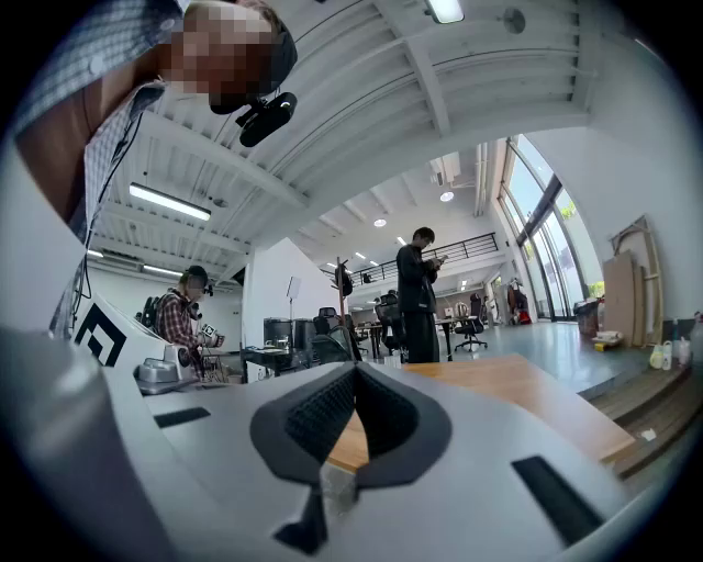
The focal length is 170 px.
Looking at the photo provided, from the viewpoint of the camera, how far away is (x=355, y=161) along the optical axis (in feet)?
5.738

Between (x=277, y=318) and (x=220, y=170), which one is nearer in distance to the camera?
(x=220, y=170)

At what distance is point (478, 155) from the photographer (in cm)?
315.0

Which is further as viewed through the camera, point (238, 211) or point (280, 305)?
point (280, 305)

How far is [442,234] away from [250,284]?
6651mm

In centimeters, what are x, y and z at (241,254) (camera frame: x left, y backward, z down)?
(263.0, -335.7, -66.4)

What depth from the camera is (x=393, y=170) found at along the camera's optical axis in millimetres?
1616

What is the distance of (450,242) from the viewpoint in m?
5.902

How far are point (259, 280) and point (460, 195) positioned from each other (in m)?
6.887

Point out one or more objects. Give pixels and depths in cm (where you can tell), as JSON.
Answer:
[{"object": "table", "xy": [520, 383]}, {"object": "standing person", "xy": [417, 291], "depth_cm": 147.3}]

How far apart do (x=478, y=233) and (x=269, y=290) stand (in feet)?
23.498

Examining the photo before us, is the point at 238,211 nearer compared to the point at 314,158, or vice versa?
the point at 314,158

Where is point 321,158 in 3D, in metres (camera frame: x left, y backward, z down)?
(0.403, -1.682, -1.481)

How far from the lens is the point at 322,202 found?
7.017 ft

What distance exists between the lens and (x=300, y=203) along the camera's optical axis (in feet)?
7.068

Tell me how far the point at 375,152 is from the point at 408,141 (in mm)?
396

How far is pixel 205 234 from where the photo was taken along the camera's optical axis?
251.4 cm

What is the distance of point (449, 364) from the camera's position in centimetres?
93.8
